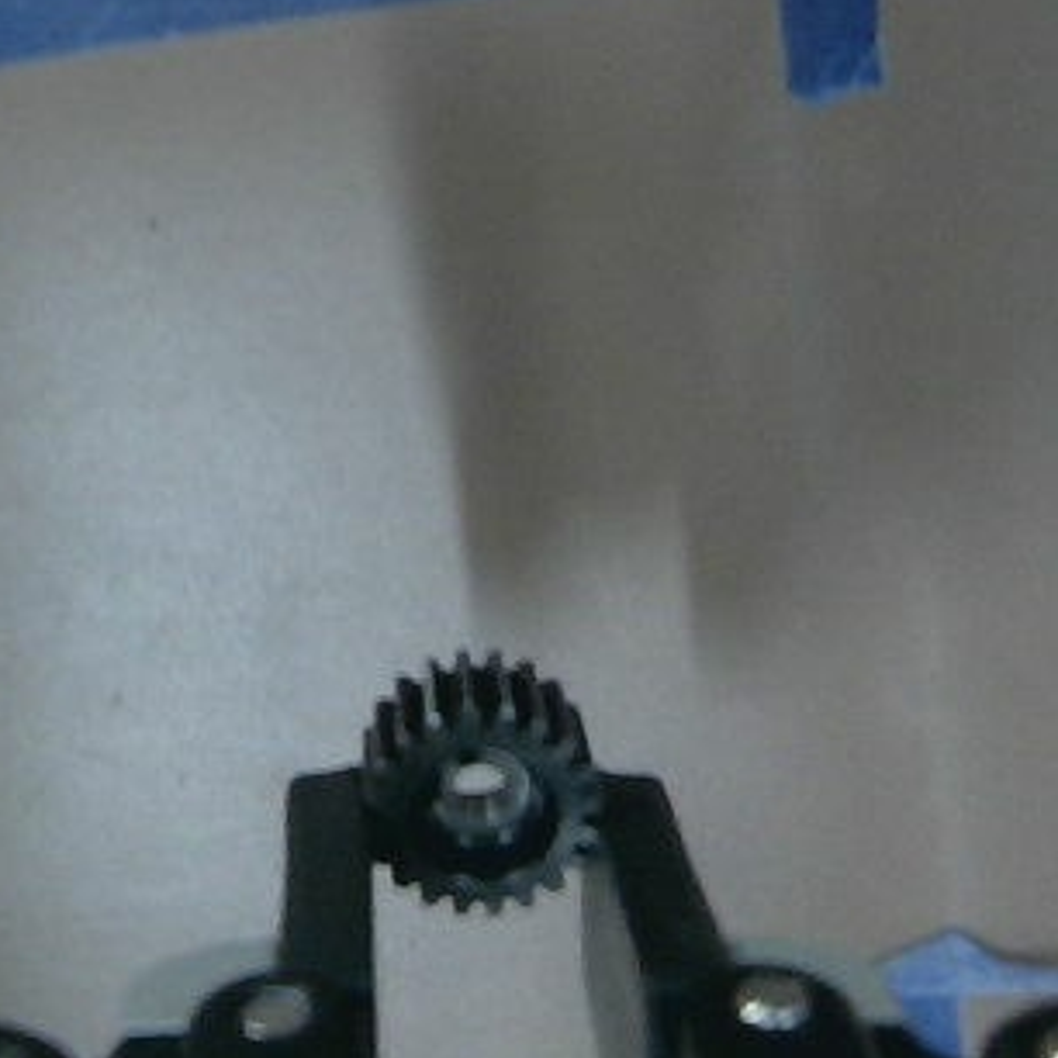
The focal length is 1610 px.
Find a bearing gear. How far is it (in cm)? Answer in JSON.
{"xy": [482, 790], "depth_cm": 15.4}
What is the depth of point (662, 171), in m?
0.18
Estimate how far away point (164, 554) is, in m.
0.19
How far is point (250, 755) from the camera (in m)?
0.20
